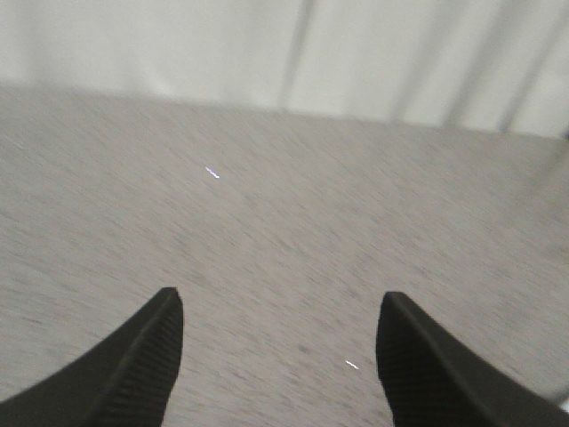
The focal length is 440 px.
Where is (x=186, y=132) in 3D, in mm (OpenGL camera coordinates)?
(-95, 61, -423)

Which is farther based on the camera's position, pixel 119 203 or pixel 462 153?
pixel 462 153

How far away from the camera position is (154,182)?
0.359 m

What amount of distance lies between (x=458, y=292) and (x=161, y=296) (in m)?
0.330

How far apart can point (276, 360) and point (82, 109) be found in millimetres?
282

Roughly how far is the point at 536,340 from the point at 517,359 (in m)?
0.036

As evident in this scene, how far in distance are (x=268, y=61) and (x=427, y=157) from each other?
0.753 ft

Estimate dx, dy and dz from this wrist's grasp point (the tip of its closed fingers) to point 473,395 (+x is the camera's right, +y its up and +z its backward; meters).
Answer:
(0.030, 0.001, 0.046)

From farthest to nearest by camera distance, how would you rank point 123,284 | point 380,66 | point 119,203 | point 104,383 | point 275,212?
point 380,66 > point 275,212 > point 119,203 > point 123,284 > point 104,383

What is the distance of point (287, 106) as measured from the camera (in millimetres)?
517

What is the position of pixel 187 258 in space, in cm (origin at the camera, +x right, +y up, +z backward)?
(-6.9, -4.4, -31.1)

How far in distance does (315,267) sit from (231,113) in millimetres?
212

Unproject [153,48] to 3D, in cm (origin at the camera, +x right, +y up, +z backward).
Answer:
(-12.5, 14.0, -41.8)

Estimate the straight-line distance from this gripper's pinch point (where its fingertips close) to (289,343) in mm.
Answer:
180

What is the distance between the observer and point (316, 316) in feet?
1.012

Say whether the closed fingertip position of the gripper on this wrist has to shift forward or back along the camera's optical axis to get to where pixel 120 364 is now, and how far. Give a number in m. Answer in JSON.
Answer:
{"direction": "back", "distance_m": 0.040}

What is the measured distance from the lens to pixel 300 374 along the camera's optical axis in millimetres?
271

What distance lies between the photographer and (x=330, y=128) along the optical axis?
523 millimetres

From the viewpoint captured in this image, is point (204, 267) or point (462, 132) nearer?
point (204, 267)

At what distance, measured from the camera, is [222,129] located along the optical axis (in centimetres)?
44.7

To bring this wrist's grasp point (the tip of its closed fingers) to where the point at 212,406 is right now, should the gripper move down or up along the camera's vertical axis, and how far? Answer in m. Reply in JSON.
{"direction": "down", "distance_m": 0.082}

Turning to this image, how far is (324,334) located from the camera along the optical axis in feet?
0.983

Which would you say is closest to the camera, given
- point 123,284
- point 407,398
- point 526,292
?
point 407,398

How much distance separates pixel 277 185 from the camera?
16.10 inches

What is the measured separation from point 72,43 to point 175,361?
385mm

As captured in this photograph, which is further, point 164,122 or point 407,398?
point 164,122

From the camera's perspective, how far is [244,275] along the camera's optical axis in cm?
31.6
